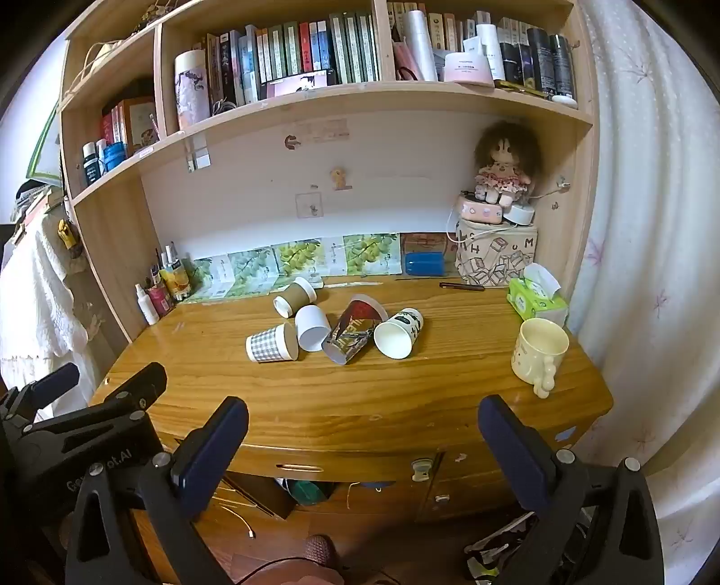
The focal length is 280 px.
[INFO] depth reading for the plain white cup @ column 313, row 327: 51 centimetres
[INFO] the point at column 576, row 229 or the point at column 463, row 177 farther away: the point at column 463, row 177
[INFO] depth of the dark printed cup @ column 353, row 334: 48 centimetres
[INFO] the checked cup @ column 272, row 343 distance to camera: 48 centimetres
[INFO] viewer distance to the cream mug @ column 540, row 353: 36 centimetres
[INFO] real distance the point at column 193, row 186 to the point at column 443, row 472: 95 centimetres
